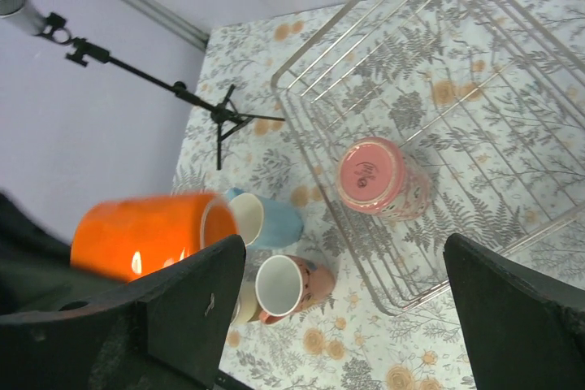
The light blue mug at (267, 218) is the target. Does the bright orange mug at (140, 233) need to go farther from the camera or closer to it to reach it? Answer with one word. farther
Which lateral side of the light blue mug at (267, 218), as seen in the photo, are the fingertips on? right
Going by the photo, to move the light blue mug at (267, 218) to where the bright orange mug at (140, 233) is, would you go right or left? left
